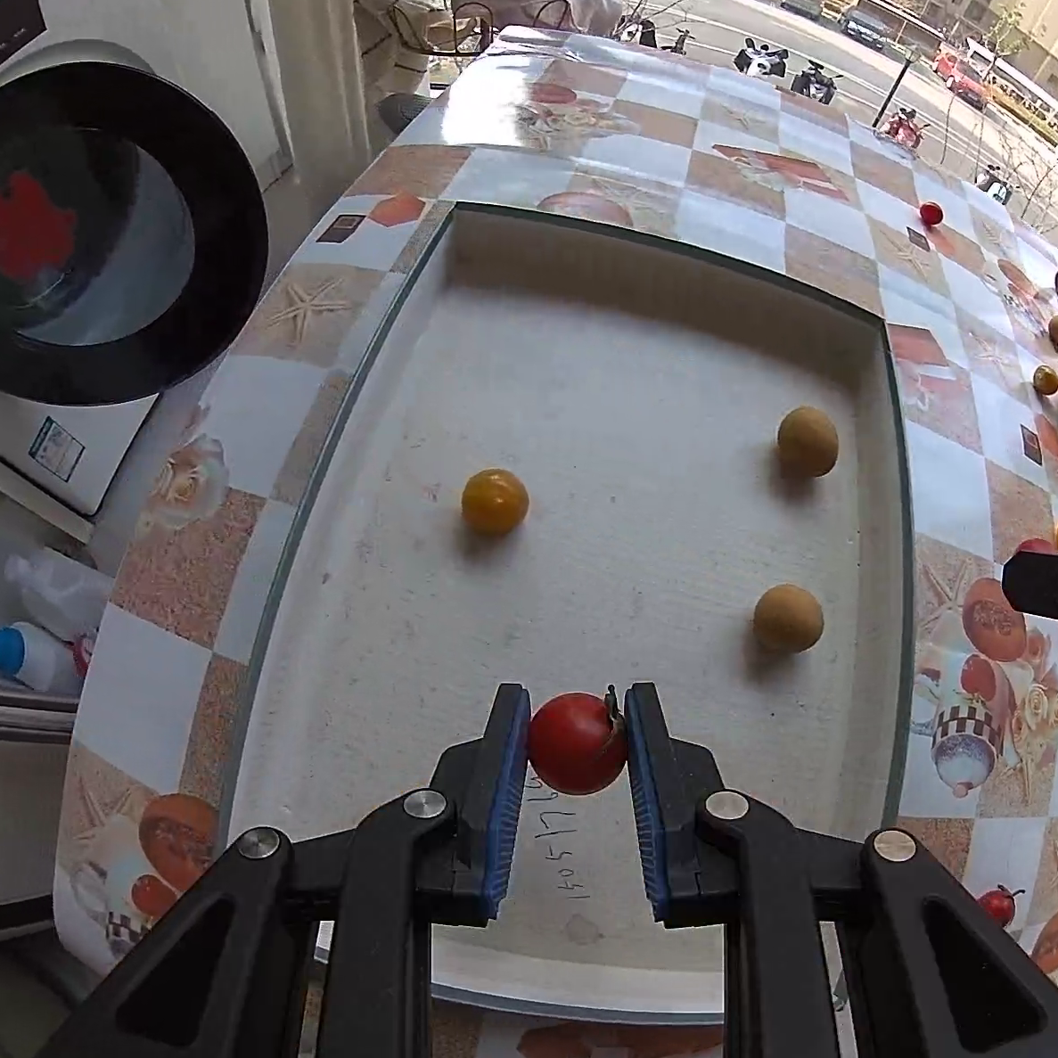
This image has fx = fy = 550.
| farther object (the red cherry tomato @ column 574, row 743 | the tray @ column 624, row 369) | The tray |
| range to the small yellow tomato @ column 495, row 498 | 0.18 metres |
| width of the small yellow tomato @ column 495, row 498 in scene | 0.02 metres |
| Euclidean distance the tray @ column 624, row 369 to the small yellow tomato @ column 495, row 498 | 0.09 metres |
